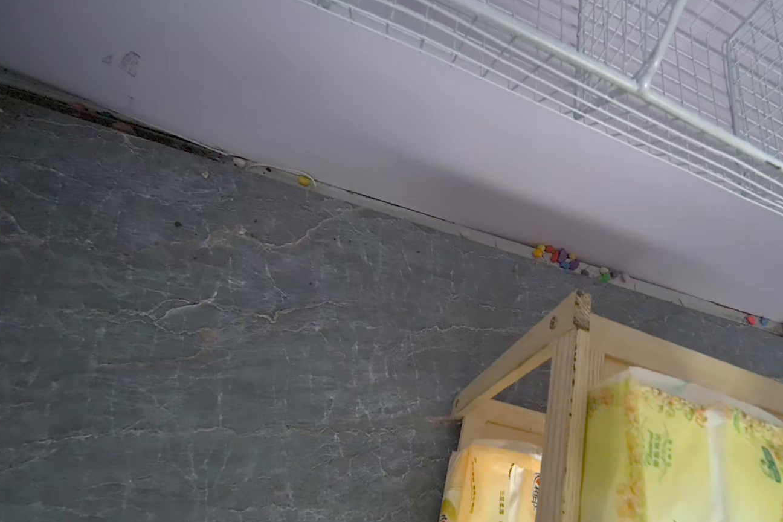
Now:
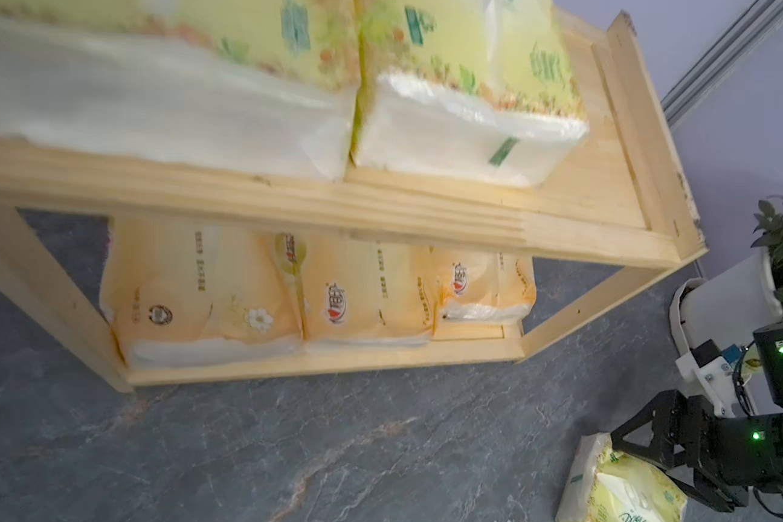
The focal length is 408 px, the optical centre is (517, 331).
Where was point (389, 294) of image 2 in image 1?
out of view
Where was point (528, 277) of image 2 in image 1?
out of view
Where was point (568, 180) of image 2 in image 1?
out of view
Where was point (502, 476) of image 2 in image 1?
out of view
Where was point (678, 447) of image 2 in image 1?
out of view
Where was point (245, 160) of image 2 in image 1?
out of view
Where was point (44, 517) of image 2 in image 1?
out of view
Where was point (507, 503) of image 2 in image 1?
out of view
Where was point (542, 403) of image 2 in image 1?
out of view
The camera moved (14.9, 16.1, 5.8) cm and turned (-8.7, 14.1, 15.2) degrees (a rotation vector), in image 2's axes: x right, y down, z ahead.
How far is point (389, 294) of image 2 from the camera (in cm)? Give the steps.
Same point in image 1: out of view, so can't triangulate
Estimated depth ≈ 31.0 cm
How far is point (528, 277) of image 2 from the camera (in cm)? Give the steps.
Same point in image 1: out of view, so can't triangulate
Estimated depth ≈ 38.0 cm
